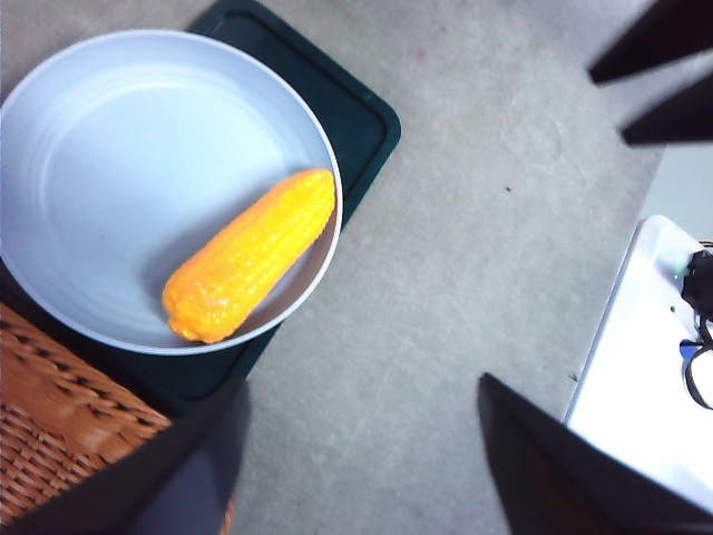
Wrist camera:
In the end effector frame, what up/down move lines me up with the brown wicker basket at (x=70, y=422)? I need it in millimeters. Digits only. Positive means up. -92
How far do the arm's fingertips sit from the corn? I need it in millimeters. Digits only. 181
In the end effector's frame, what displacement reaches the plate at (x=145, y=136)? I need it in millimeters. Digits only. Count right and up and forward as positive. -142, 36, 231
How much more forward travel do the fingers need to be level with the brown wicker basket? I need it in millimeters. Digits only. 108
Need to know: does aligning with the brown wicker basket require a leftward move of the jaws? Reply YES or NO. YES
